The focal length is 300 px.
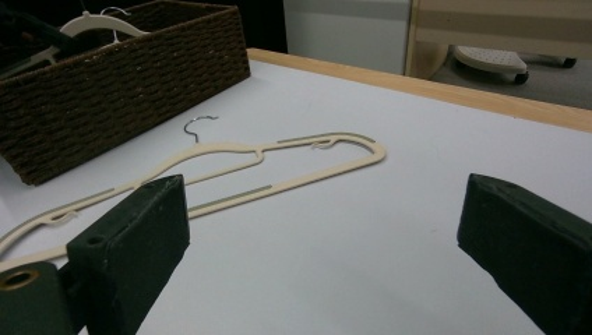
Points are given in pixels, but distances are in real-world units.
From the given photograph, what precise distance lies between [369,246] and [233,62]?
0.404 meters

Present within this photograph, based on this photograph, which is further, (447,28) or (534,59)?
(534,59)

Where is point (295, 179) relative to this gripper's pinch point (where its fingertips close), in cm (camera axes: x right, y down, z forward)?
(-0.9, 0.7, 21.7)

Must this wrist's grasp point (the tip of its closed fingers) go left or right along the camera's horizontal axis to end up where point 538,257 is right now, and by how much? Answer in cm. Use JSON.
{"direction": "right", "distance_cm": 4.8}

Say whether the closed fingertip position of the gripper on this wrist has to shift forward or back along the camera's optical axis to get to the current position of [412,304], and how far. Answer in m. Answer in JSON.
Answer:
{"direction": "forward", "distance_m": 0.101}

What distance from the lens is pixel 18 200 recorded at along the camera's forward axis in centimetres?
36.0

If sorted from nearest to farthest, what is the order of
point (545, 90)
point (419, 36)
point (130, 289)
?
1. point (130, 289)
2. point (419, 36)
3. point (545, 90)

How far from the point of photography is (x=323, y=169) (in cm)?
33.7

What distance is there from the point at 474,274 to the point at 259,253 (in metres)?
0.169

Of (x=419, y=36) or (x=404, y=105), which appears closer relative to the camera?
(x=404, y=105)

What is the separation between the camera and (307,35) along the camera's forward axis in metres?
1.618

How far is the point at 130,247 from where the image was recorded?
65 mm

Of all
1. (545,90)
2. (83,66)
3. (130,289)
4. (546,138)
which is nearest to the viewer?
(130,289)

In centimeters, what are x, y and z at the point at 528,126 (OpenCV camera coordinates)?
(27.4, -4.8, 35.4)

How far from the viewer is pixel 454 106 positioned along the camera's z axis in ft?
1.332

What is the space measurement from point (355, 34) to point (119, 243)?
1.622 meters

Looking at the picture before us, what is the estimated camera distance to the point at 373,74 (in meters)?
0.553

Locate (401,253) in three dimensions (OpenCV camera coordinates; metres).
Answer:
(0.086, 0.070, 0.247)

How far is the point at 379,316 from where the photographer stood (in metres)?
0.210

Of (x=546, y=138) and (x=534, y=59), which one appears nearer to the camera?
(x=546, y=138)

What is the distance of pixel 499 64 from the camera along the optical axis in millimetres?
1568

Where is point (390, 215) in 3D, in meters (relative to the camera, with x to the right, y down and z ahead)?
(0.087, 0.044, 0.278)

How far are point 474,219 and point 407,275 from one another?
16.0cm

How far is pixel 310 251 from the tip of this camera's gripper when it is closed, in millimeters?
160

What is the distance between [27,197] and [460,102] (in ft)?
1.926

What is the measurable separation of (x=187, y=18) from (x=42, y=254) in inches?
19.36

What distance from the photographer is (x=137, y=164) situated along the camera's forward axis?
1.282ft
